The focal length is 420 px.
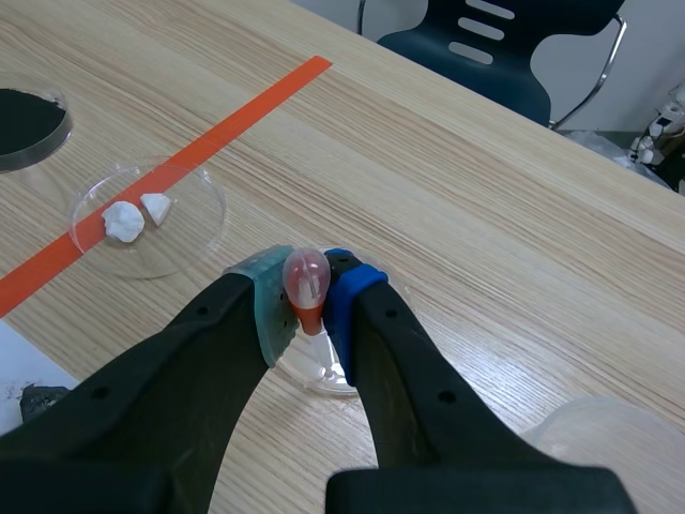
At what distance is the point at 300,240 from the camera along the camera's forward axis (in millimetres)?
278

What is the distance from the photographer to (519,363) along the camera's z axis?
257 mm

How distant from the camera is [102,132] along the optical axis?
0.983 feet

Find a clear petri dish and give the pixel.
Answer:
(322, 369)

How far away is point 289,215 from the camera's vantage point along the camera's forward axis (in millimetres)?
287

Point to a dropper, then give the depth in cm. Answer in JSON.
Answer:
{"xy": [307, 276], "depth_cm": 9.6}

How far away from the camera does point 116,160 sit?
28.8 centimetres

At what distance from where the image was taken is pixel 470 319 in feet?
0.88

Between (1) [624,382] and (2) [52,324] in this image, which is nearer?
(2) [52,324]

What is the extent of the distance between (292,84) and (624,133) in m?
1.59

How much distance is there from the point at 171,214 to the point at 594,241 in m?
0.31

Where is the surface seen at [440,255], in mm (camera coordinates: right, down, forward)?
(63, 0, 292)

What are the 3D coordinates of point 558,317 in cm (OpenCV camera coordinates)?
(14.1, 4.2, 28.1)

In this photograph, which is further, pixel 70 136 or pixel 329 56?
pixel 329 56

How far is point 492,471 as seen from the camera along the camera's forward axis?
42 millimetres

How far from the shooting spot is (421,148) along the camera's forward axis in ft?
1.14

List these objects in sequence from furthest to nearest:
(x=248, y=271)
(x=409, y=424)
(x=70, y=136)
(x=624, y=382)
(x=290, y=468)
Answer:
1. (x=70, y=136)
2. (x=624, y=382)
3. (x=290, y=468)
4. (x=248, y=271)
5. (x=409, y=424)

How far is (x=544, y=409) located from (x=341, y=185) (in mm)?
198

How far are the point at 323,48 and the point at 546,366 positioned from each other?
13.24 inches
